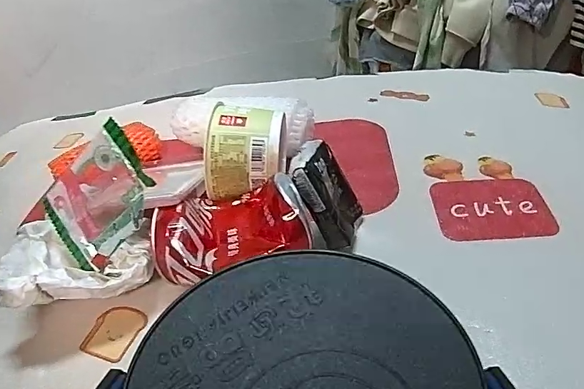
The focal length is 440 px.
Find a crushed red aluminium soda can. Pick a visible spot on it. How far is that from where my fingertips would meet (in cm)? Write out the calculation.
Where the fingertips would meet: at (309, 376), depth ≈ 12.9 cm
Crushed red aluminium soda can: at (200, 238), depth ≈ 26.7 cm
Ahead = object depth − fingertip depth = 26.7 − 12.9 = 13.8 cm
Right of the fingertips ≈ -6.7 cm
Down from the fingertips ≈ -4.7 cm
Distance = √(ahead² + right² + down²) = √(13.8² + (-6.7)² + (-4.7)²) = 16.0 cm
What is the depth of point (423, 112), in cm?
45.6
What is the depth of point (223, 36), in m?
1.12
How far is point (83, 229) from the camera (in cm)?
26.8
